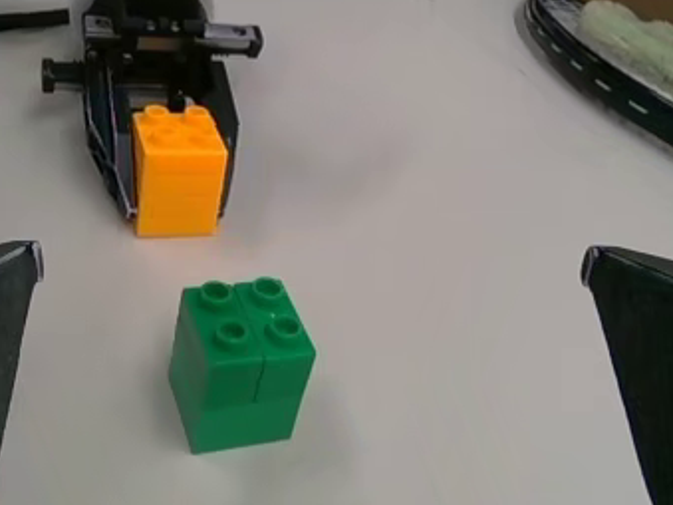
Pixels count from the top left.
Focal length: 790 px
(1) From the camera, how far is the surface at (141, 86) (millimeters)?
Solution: 309 millimeters
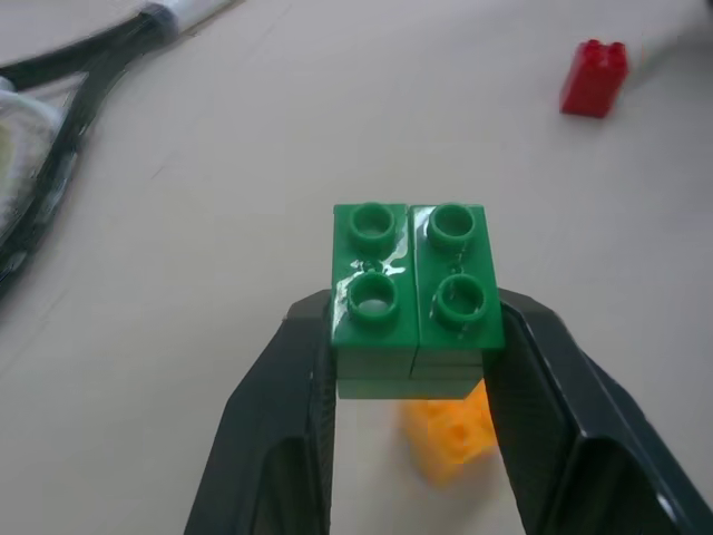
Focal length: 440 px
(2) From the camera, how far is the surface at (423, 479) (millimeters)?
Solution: 161 millimeters
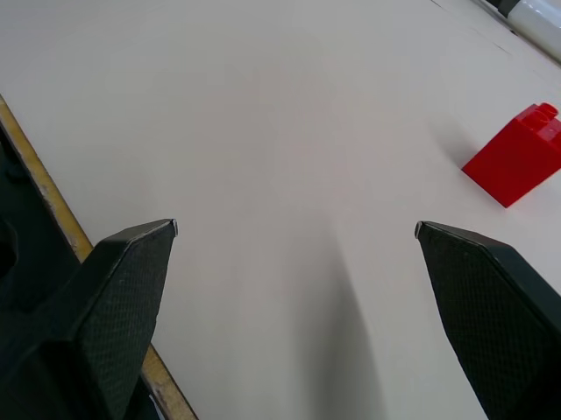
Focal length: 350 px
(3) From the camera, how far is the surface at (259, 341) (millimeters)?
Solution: 104 millimeters
